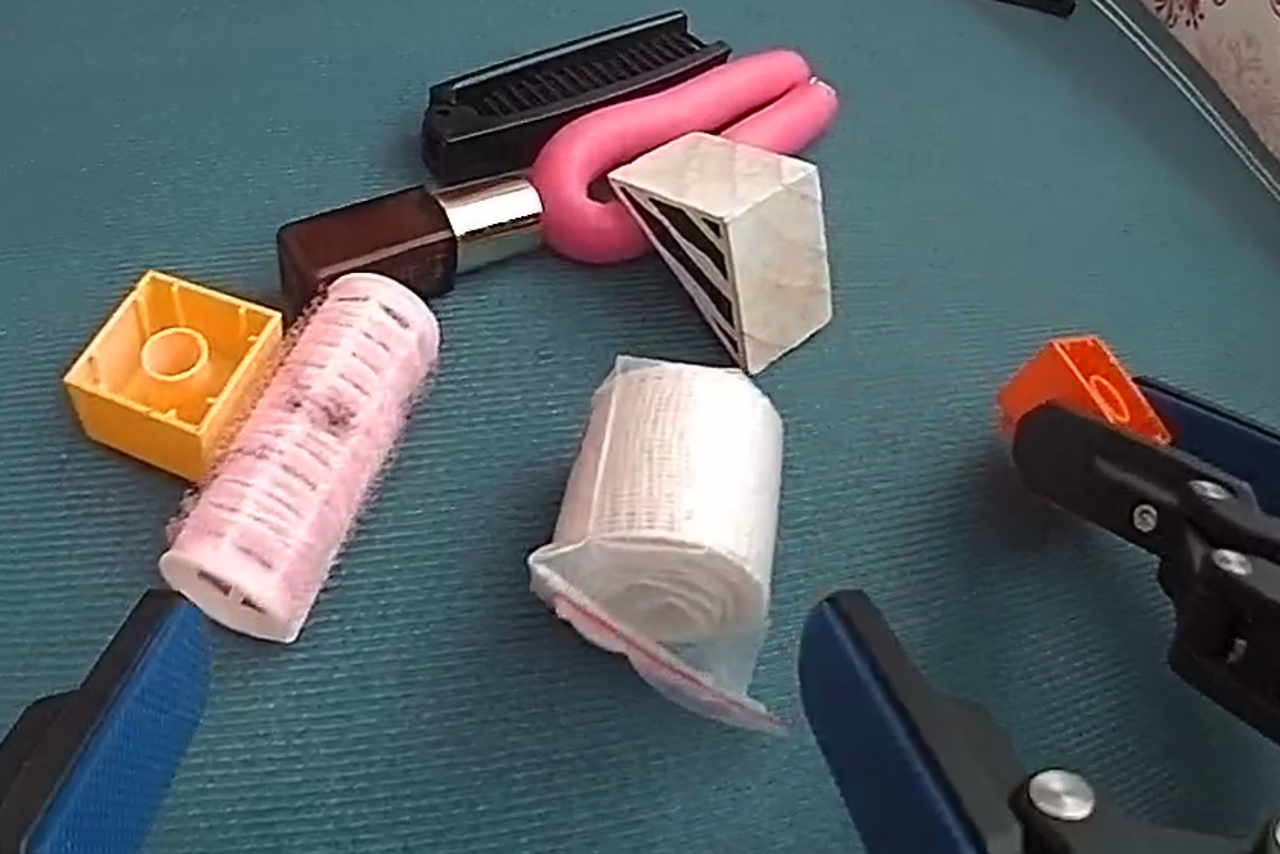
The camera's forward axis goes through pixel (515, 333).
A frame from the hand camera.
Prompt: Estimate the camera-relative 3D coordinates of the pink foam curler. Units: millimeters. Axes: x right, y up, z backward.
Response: (29, 56, -227)

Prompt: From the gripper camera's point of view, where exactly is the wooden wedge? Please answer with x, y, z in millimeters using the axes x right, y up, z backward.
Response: (47, 24, -190)

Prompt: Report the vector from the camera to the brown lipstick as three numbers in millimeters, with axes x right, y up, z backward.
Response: (-23, 24, -199)

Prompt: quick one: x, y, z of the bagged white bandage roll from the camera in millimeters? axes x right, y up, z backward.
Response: (25, -25, -141)

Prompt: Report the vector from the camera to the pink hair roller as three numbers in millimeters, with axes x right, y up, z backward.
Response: (-33, -20, -155)

